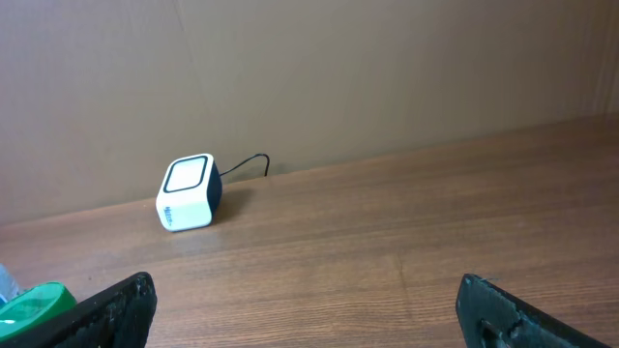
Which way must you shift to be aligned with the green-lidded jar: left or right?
Relative to the end effector, the green-lidded jar falls on the left.
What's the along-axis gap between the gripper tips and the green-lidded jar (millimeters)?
In the gripper's forward direction, the gap from the tips to the green-lidded jar measures 143 mm.
